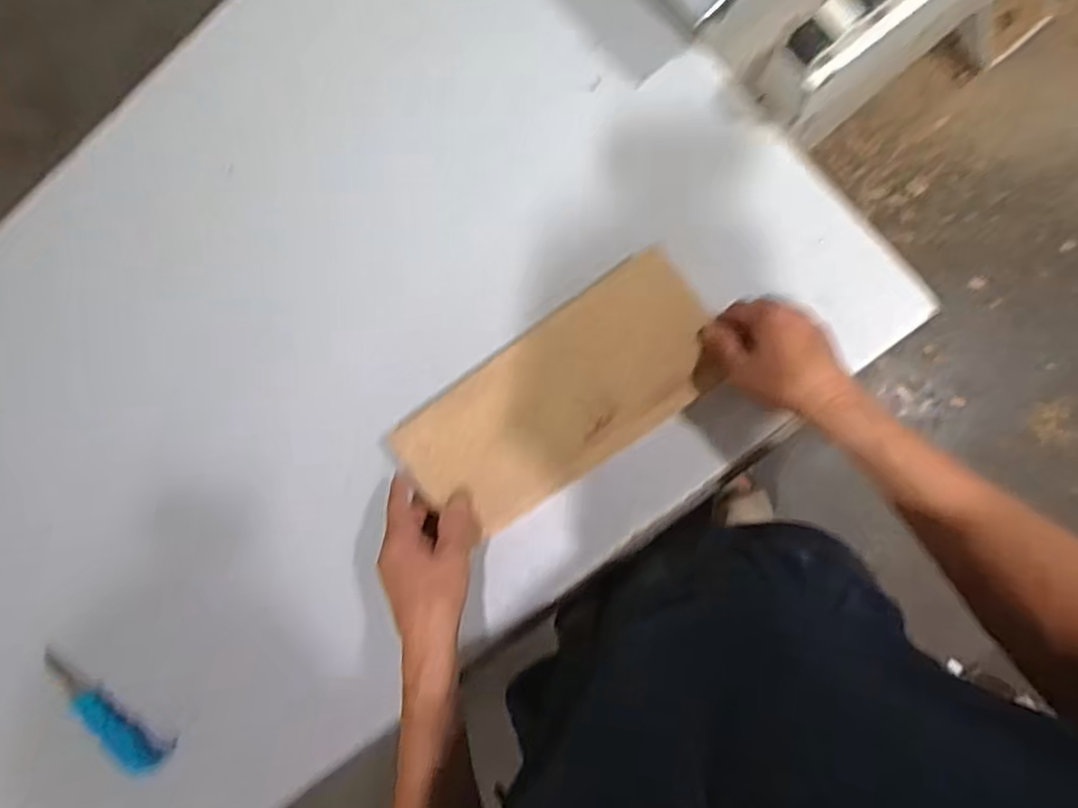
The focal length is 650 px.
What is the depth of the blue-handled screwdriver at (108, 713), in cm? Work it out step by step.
Opposite edges: (44, 660), (171, 754)
Physical size parallel to the image plane ≈ 16.3 cm
Size in the image = sqrt((171 - 44)^2 + (754 - 660)^2) = 158 px
Depth = focal length * physical size / size in the image = 650 * 16.3 / 158 = 67.1 cm
